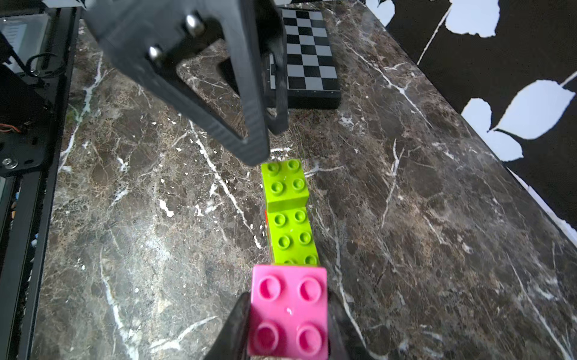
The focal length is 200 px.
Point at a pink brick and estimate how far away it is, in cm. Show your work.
Position in the image: (289, 331)
Opposite edges: (250, 311), (326, 313)
Size in pixels = √((326 - 250)² + (313 - 311)²) = 76 px
Physical size ≈ 3.0 cm
Depth = focal length · physical size / size in pixels = 200 · 3.0 / 76 = 7.9 cm
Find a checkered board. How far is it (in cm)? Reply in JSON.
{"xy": [313, 81], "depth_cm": 37.7}
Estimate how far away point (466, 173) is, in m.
0.354
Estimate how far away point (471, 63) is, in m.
0.411
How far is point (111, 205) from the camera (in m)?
0.276
